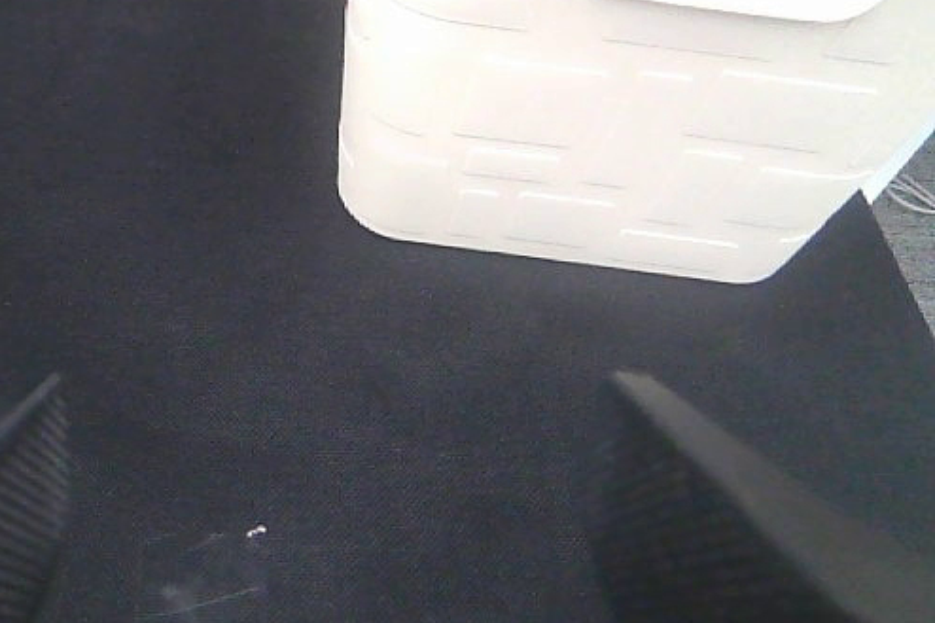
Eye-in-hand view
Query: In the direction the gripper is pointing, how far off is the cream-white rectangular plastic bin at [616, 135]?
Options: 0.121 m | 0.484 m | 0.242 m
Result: 0.242 m
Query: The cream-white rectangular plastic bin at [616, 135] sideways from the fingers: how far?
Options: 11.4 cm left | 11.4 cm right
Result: 11.4 cm right
